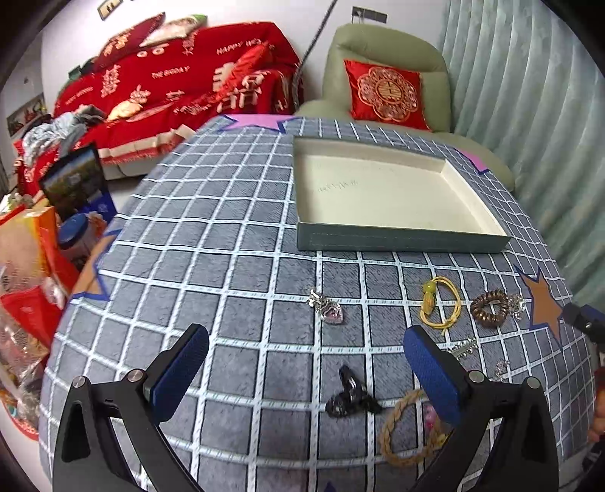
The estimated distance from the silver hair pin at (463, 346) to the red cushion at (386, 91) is 1.13 m.
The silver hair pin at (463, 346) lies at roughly 0.16 m from the camera.
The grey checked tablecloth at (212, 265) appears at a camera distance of 0.20 m.
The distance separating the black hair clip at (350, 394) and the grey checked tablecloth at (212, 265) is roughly 0.16 m.
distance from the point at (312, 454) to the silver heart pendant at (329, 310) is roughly 0.11 m
